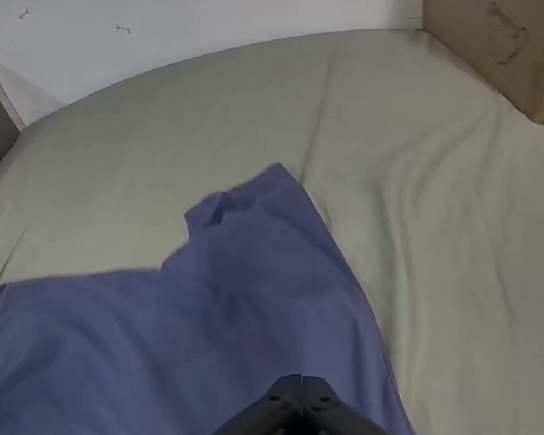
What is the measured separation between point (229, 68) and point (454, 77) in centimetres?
52.0

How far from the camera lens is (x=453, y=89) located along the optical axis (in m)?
0.50

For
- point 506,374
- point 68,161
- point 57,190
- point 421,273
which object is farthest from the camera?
point 68,161

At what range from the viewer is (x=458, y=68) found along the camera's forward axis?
57.7cm

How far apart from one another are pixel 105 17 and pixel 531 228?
1.17 m

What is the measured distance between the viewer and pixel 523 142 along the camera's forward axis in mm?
375

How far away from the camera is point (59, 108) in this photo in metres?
0.98

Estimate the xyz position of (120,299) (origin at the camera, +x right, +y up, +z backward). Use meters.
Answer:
(-0.165, -0.085, -0.311)

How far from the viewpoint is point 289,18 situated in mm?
837

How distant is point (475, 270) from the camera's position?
25.7 centimetres

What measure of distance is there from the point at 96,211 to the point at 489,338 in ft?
1.71

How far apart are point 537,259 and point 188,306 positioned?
1.175 ft

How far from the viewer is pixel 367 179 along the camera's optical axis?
0.36 meters

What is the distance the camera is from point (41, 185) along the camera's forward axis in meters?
0.56

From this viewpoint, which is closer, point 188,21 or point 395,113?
point 395,113

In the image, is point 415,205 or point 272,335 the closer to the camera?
point 272,335

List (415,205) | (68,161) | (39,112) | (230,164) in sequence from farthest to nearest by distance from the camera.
(39,112)
(68,161)
(230,164)
(415,205)

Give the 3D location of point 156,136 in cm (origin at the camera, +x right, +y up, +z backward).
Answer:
(-21.5, 15.1, -55.6)

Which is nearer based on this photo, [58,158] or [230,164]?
[230,164]

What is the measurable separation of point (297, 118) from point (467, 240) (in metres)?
0.32

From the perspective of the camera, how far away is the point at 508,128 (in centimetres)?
40.3

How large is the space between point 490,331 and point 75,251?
500mm

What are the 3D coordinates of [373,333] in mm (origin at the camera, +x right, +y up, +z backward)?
(77, -89, -223)
